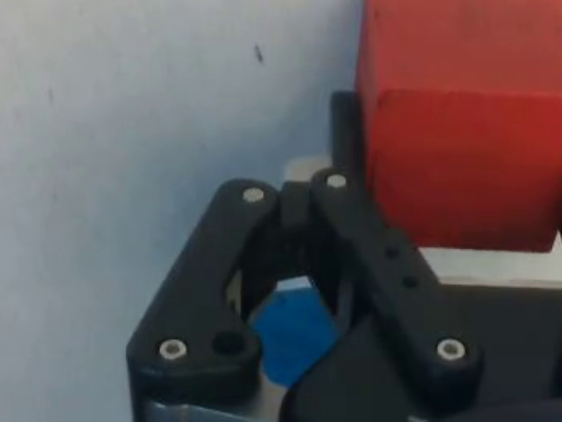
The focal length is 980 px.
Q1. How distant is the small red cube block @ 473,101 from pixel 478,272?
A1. 4.9in

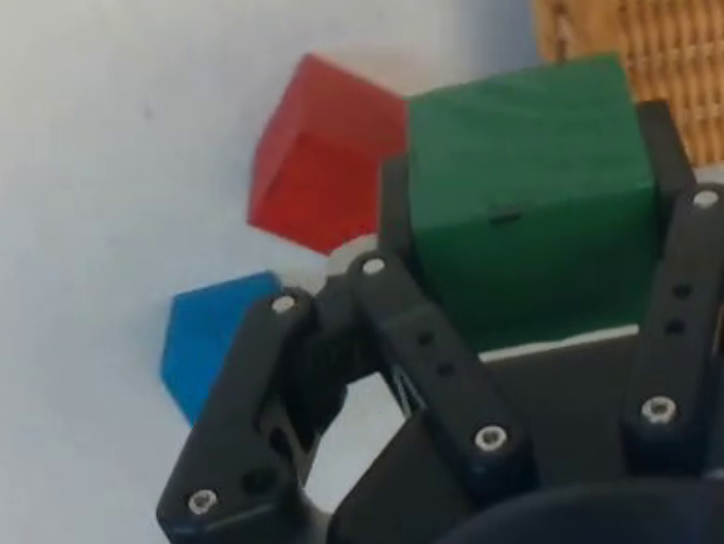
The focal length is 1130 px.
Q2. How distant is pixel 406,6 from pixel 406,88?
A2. 1.3in

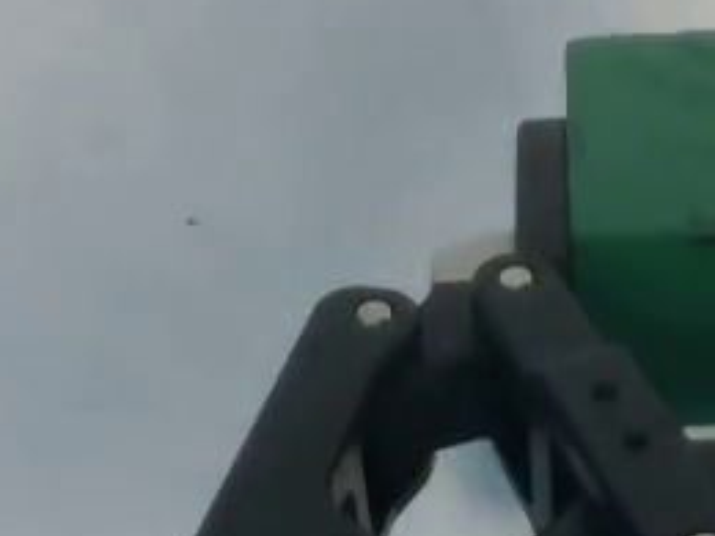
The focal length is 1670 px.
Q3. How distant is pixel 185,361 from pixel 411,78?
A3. 4.5in

